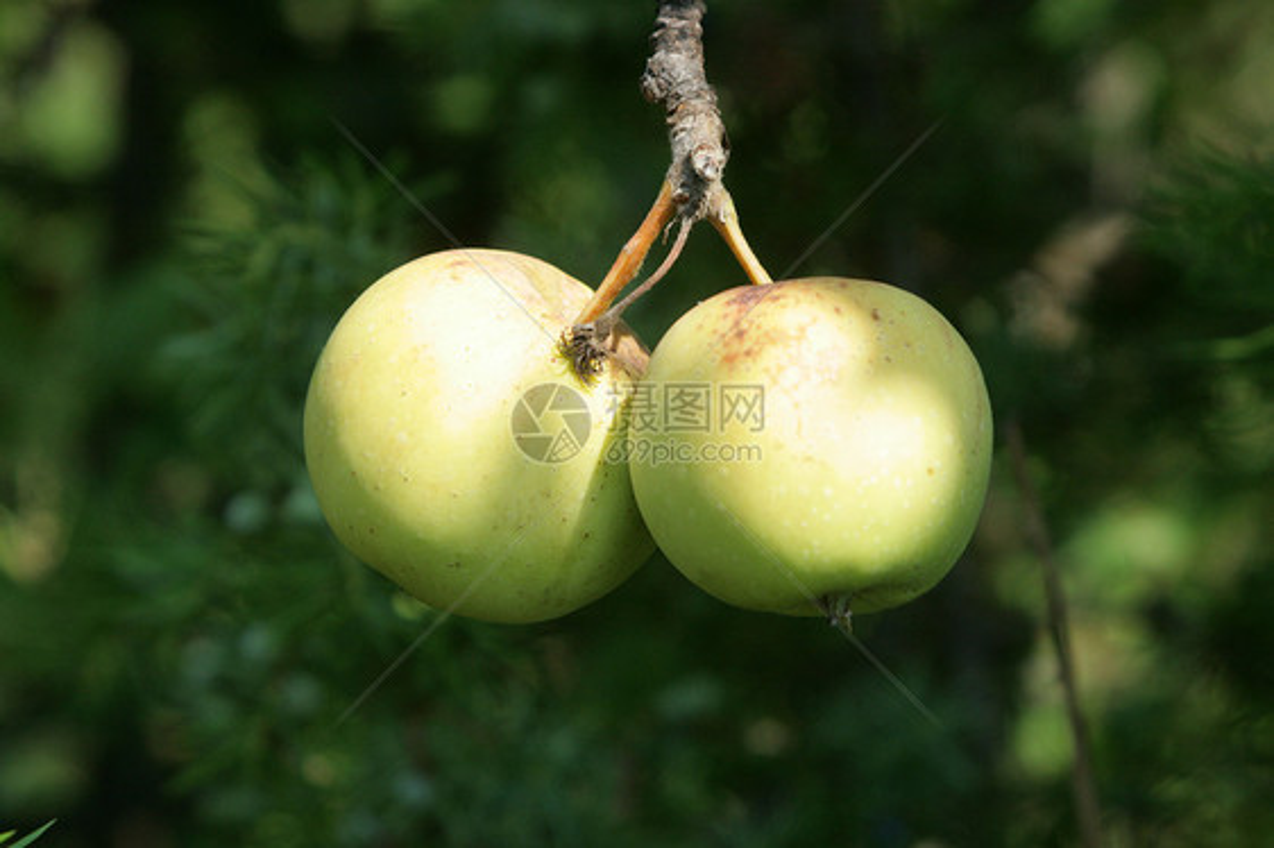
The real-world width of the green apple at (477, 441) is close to 6.0 centimeters.
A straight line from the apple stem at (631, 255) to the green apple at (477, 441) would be 3.7 centimeters long.
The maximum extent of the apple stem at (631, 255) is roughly 2.6 centimeters.
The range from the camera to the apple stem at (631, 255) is 30.0 centimeters.
